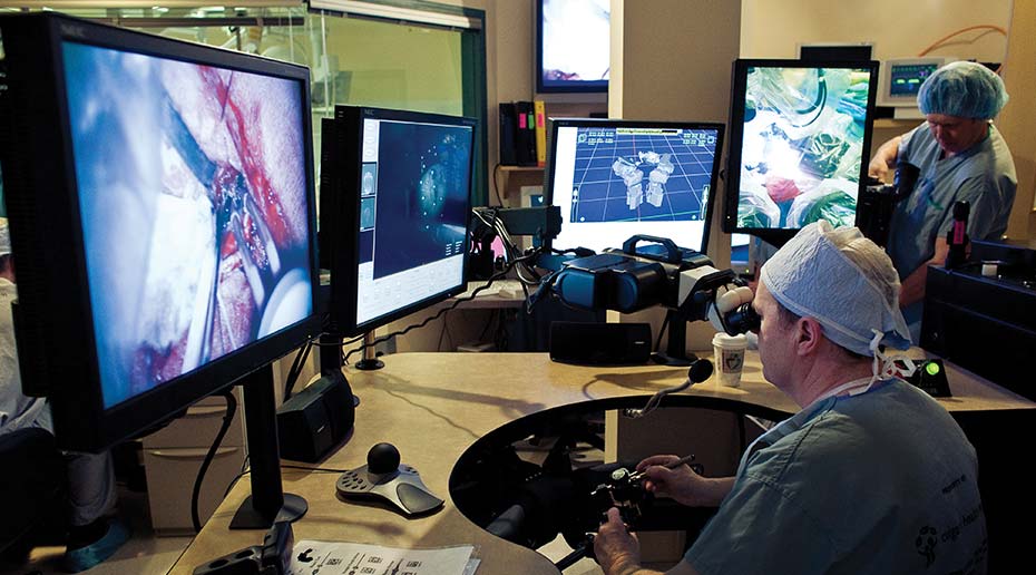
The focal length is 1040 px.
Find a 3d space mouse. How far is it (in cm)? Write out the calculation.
Position in the image: (389, 481)
Edges: (345, 471), (442, 502)
Apparent size = √((442 − 345)² + (502 − 471)²) = 102 px
Physical size ≈ 14.9 cm
Depth = focal length × physical size / apparent size = 1040 × 14.9 / 102 = 151.9 cm
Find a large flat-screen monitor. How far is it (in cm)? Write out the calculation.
Position in the image: (393, 213)
Edges: (380, 324), (407, 113)
Apparent size = √((407 − 380)² + (324 − 113)²) = 213 px
Physical size ≈ 35.8 cm
Depth = focal length × physical size / apparent size = 1040 × 35.8 / 213 = 174.8 cm
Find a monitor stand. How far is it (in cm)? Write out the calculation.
Position in the image: (264, 459)
Edges: (257, 369), (269, 527)
Apparent size = √((269 − 257)² + (527 − 369)²) = 158 px
Physical size ≈ 21.7 cm
Depth = focal length × physical size / apparent size = 1040 × 21.7 / 158 = 142.8 cm
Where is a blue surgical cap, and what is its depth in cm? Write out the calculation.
Position in the image: (839, 286)
Edges: (784, 245), (909, 339)
Apparent size = √((909 − 784)² + (339 − 245)²) = 156 px
Physical size ≈ 20.9 cm
Depth = focal length × physical size / apparent size = 1040 × 20.9 / 156 = 139.3 cm
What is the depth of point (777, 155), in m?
2.356
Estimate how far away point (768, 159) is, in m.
2.359
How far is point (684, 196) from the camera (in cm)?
238.0
